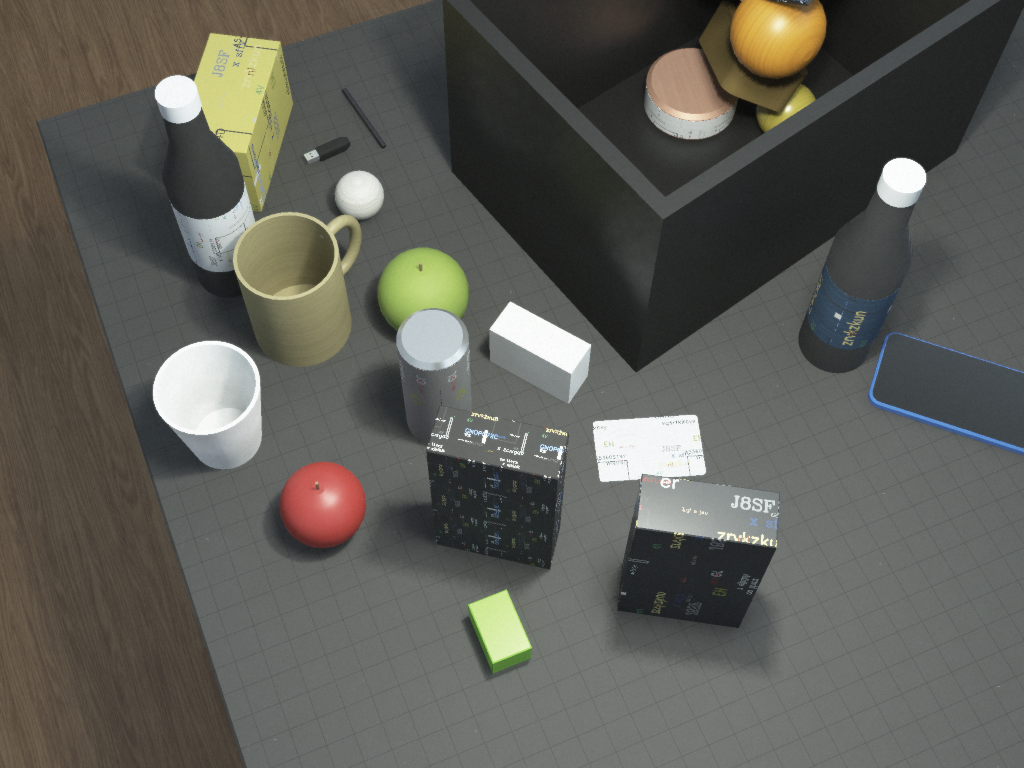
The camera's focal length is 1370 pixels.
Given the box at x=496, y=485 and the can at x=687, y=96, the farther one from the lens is the can.
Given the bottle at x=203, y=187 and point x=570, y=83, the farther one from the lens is point x=570, y=83.
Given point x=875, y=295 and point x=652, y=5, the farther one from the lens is point x=652, y=5.
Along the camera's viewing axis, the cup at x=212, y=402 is 43.7 in out.
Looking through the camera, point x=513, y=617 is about 39.9 in away.
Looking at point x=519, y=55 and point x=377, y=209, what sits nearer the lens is point x=519, y=55.
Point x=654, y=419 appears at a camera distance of 44.2 in.
